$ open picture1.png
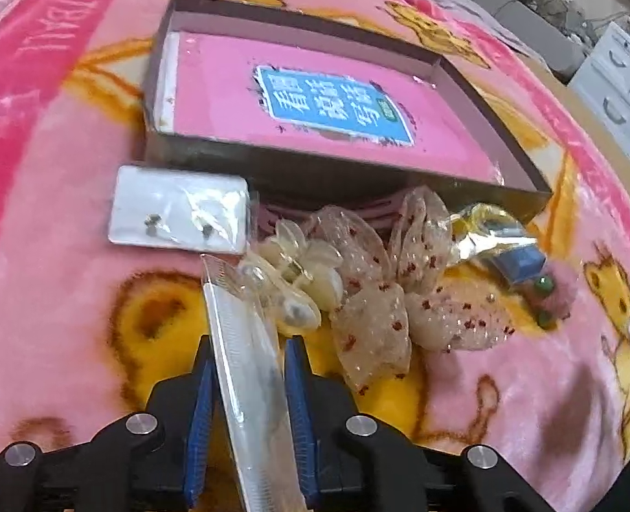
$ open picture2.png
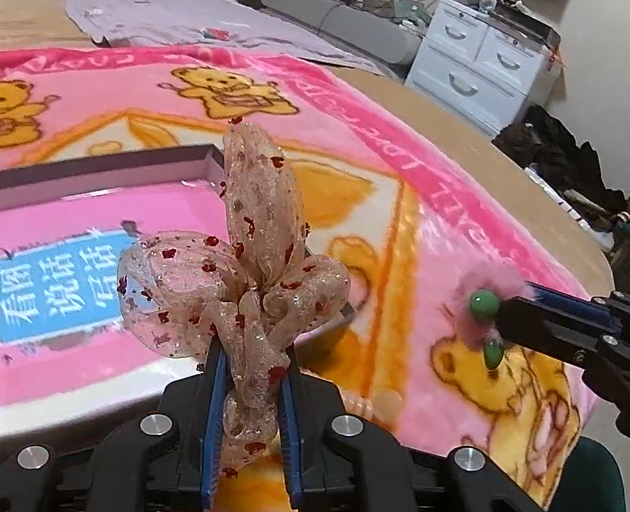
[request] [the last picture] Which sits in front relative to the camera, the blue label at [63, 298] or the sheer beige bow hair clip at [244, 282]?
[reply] The sheer beige bow hair clip.
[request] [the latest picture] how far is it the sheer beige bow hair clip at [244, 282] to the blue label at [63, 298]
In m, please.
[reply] 0.184 m.
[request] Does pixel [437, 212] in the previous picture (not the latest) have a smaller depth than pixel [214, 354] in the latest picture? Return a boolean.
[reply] False
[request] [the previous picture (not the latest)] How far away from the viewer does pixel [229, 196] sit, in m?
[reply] 0.188 m.
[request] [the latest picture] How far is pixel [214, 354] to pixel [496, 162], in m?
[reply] 0.855 m.
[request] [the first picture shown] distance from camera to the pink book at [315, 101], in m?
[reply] 0.296 m.
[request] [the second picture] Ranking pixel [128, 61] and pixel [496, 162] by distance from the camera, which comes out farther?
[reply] Pixel [496, 162].
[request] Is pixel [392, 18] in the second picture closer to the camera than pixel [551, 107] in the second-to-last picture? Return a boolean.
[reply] False
